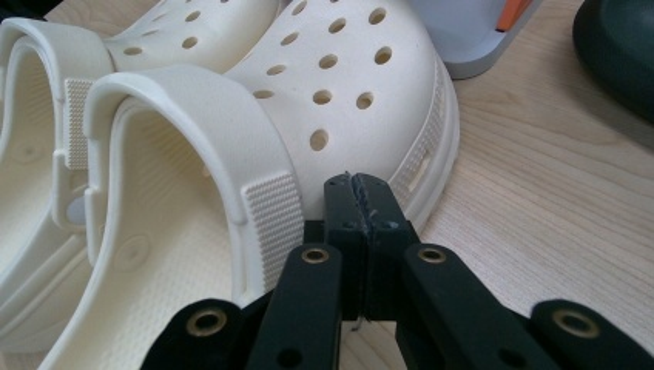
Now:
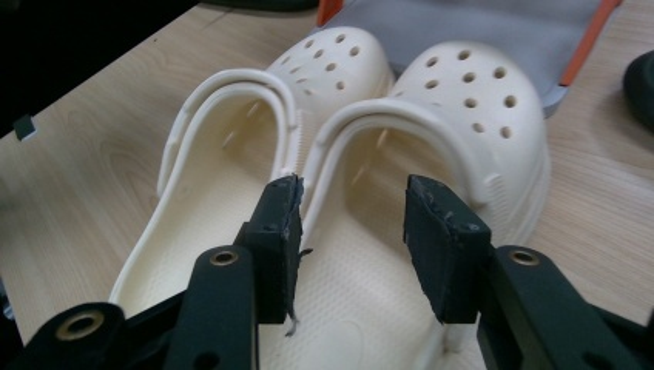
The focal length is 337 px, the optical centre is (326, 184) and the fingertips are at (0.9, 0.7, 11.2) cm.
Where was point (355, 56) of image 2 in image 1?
[226, 2]
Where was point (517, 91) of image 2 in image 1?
[395, 40]
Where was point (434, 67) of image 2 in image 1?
[300, 14]
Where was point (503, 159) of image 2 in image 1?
[346, 139]
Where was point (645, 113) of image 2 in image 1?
[592, 66]
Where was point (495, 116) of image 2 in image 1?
[356, 78]
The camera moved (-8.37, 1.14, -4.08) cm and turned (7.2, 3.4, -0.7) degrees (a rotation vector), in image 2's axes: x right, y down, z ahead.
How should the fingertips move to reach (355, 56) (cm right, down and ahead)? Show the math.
In image 1: (226, 2)
Lens distortion: small
Without the rotation = (226, 2) rotated by (-7.2, -3.4, 0.7) degrees = (212, 49)
Parallax in x = 212 - 355 = -143 px
Pixels from centre = 212 - 326 = -114 px
Depth = (focal length * move right - pixels from centre * move ahead) / parallax = (337 * (-8.37) - (-114) * (-4.08)) / (-143) = (-2820.69 - 465.12) / (-143) = -3285.81 / (-143) = 23.0 cm
Right of the camera = (x - centre x) * depth / focal length = (355 - 326) * 23.0 / 337 = 2.0 cm
Down from the camera = (y - centre y) * depth / focal length = (56 - 184) * 23.0 / 337 = -8.7 cm
From the fingertips = (right, down, depth) - fingertips = (2.0, -8.7, 23.0) - (0.9, 0.7, 11.2) = (1.1, -9.4, 11.8) cm
Between the fingers? no
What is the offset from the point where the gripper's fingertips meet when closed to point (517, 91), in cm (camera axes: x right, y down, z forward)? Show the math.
In image 1: (395, 40)
Lens distortion: small
Without the rotation = (395, 40) rotated by (-7.2, -3.4, 0.7) degrees = (373, 90)
Parallax in x = 373 - 517 = -144 px
Pixels from centre = 373 - 326 = 47 px
Depth = (focal length * move right - pixels from centre * move ahead) / parallax = (337 * (-8.37) - 47 * (-4.08)) / (-144) = (-2820.69 - (-191.76)) / (-144) = -2628.93 / (-144) = 18.3 cm
Right of the camera = (x - centre x) * depth / focal length = (517 - 326) * 18.3 / 337 = 10.4 cm
Down from the camera = (y - centre y) * depth / focal length = (91 - 184) * 18.3 / 337 = -5.1 cm
From the fingertips = (right, down, depth) - fingertips = (10.4, -5.1, 18.3) - (0.9, 0.7, 11.2) = (9.5, -5.8, 7.1) cm
Between the fingers? no
